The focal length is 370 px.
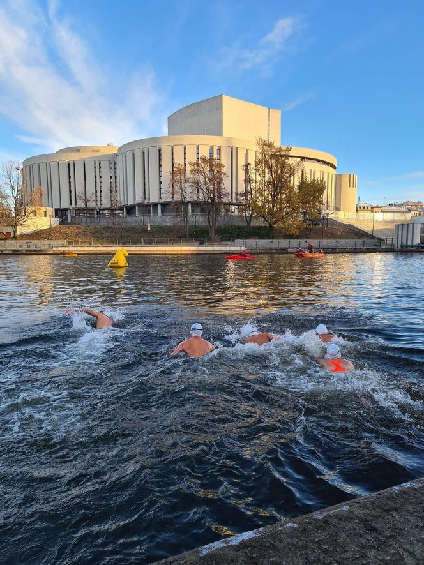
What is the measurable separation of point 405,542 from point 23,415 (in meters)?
5.29

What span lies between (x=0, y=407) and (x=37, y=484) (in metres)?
2.27

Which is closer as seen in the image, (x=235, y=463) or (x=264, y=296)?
(x=235, y=463)

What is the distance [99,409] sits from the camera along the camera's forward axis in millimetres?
5910

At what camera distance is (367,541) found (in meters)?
2.39

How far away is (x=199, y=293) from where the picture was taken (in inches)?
715

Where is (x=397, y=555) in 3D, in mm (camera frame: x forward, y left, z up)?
(2250, -1119, -1649)

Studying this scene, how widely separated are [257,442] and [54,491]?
2.52 meters

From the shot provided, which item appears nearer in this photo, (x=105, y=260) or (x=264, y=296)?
(x=264, y=296)

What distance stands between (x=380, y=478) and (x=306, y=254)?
137 feet

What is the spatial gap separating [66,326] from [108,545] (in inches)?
342

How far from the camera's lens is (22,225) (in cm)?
7356

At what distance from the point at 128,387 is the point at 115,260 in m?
26.3

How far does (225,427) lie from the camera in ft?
17.7

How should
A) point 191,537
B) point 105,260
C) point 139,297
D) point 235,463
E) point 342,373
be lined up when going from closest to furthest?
point 191,537 < point 235,463 < point 342,373 < point 139,297 < point 105,260

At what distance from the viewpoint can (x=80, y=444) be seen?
16.2 ft

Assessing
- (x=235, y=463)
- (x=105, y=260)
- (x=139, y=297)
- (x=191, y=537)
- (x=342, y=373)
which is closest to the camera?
(x=191, y=537)

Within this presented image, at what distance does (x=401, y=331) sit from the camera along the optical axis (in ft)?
35.9

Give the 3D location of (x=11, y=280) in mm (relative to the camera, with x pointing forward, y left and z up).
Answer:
(23625, 12722, 121)

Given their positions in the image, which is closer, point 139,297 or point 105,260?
point 139,297

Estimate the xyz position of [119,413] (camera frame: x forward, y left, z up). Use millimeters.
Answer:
(5793, 1443, -2033)

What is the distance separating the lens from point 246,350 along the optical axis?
867cm

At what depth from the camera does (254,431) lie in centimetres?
527
